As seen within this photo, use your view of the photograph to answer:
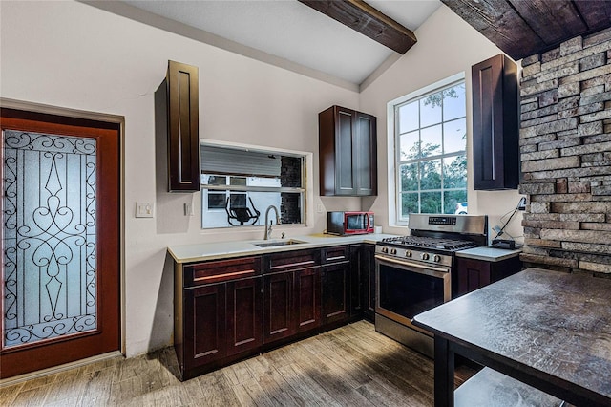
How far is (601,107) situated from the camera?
1.63m

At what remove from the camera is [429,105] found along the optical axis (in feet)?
10.4

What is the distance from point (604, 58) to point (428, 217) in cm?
166

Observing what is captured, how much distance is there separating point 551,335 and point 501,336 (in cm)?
17

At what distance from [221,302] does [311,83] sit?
2.67 meters

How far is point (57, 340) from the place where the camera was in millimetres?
2141

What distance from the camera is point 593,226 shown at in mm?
1679

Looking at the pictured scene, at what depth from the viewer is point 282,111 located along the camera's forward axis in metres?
3.19

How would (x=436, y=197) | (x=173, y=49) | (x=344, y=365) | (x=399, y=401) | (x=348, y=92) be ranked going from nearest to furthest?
1. (x=399, y=401)
2. (x=344, y=365)
3. (x=173, y=49)
4. (x=436, y=197)
5. (x=348, y=92)

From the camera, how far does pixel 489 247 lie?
7.51ft

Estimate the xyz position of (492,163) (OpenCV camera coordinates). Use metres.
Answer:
(1.48, -0.32, 2.22)

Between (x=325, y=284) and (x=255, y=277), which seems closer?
(x=255, y=277)

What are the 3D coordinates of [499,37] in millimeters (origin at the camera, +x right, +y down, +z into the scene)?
(1219, -1039, 1754)

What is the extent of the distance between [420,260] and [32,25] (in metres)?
3.41

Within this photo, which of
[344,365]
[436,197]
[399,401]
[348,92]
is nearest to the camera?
[399,401]

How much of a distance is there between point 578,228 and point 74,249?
3551 mm

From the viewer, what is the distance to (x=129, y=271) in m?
2.34

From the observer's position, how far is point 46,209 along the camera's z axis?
83.2 inches

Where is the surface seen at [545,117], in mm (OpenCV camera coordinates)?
(1617, -575, 1883)

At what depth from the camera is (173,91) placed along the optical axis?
7.45 feet

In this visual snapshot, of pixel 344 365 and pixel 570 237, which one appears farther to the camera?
pixel 344 365

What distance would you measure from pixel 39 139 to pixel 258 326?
221 cm

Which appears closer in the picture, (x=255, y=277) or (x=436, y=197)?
(x=255, y=277)
